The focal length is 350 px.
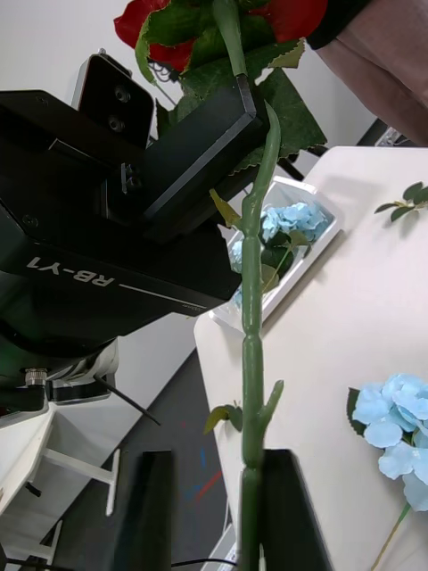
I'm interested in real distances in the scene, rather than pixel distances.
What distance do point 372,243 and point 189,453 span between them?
77.34 inches

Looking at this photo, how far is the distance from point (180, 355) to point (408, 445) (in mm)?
2687

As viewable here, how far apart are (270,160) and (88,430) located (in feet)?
11.150

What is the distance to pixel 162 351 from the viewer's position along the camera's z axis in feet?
9.492

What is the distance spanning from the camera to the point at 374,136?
2.342 meters

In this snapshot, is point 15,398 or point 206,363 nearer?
point 15,398

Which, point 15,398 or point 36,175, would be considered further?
point 15,398

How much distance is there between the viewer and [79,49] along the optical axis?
1.991 m

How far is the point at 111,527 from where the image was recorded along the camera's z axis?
2520 millimetres

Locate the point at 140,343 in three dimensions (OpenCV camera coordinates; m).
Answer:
(-0.554, 0.452, 2.816)

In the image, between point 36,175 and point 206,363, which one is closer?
point 36,175

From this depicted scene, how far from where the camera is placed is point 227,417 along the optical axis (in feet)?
2.460

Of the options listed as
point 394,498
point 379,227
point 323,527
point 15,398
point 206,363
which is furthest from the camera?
point 206,363

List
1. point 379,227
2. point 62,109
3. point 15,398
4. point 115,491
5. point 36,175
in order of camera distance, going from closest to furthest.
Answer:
point 36,175 < point 62,109 < point 15,398 < point 379,227 < point 115,491

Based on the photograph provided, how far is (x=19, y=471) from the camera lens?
272.4cm

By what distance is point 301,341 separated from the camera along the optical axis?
0.688 meters

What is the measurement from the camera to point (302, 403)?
0.599 metres

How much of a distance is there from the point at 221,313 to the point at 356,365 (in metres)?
0.364

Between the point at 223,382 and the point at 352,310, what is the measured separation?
374mm

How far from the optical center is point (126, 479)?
2.749 metres

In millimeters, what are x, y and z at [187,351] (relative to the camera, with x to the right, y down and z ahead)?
(-183, 540, 2948)

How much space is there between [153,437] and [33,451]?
36.09 inches

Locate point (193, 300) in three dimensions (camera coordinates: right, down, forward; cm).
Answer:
(-0.7, 0.6, 15.2)
